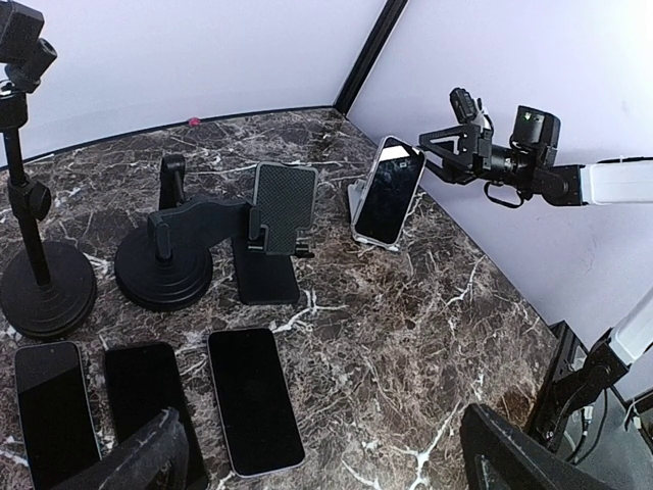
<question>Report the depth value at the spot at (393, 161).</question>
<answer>47.3 cm</answer>
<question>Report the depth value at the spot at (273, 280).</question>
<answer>40.6 cm</answer>
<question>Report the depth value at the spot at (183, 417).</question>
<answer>27.0 cm</answer>
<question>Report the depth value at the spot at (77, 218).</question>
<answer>35.1 cm</answer>
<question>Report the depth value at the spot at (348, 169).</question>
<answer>62.2 cm</answer>
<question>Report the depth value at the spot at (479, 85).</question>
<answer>59.7 cm</answer>
